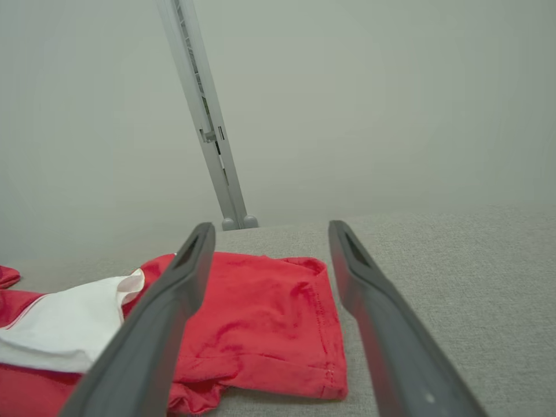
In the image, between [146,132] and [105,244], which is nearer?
[146,132]

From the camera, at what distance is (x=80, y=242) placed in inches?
35.93

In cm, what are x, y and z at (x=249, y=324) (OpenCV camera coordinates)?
(-2.4, 10.0, 24.5)

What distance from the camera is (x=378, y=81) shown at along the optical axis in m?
0.656

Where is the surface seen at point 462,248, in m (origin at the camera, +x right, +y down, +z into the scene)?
(0.215, 0.046, 0.341)

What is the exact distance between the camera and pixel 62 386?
0.215 m

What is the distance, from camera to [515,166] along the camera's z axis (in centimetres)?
72.1

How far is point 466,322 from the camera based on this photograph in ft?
0.820

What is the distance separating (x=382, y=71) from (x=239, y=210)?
1.648 feet

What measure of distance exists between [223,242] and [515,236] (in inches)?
15.26

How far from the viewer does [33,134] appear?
2.475 feet

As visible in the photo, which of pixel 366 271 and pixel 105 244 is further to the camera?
pixel 105 244

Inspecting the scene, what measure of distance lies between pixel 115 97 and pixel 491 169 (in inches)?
38.23

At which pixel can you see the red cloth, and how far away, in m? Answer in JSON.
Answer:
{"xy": [261, 313], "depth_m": 0.255}

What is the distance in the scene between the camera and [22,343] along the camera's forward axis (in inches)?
8.40

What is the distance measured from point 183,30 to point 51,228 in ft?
2.520

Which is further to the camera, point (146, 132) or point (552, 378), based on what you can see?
point (146, 132)

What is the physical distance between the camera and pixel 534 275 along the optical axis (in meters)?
0.287
